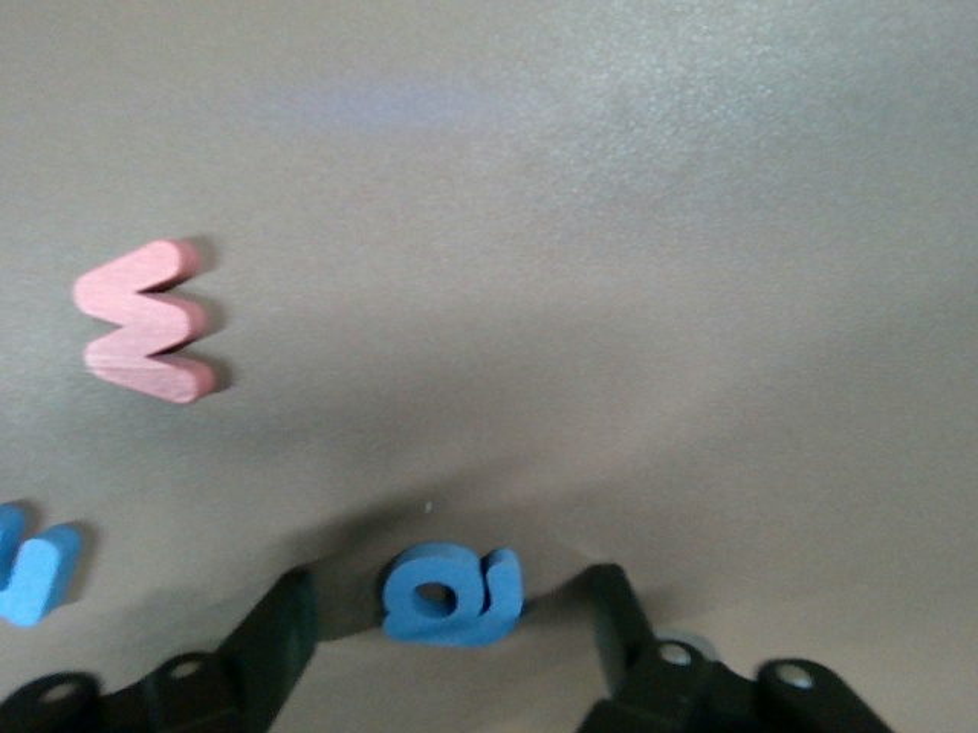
[INFO] range to the blue letter @ x=453, y=594 from gripper tips (inches): 0.8
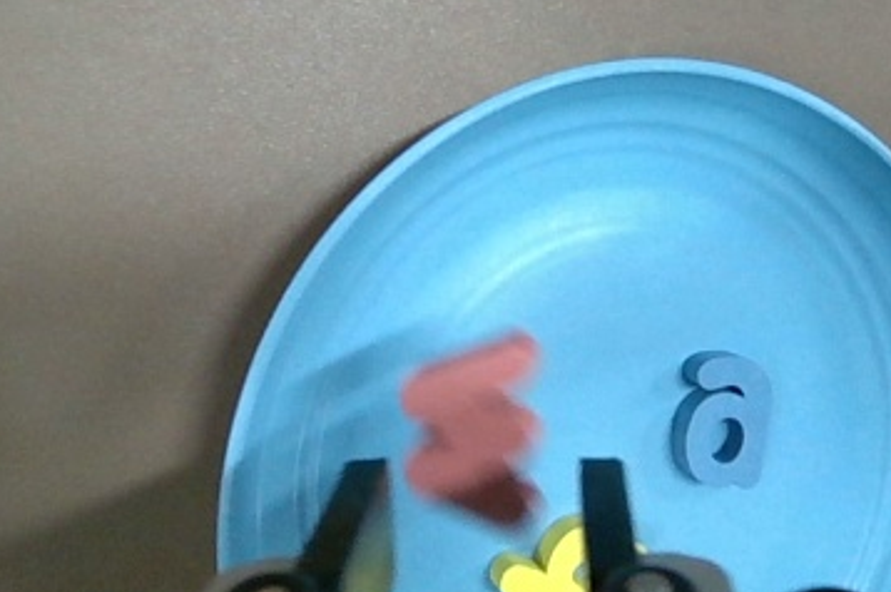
[INFO] range to the blurred red letter @ x=476, y=426 from gripper tips (inches): 2.3
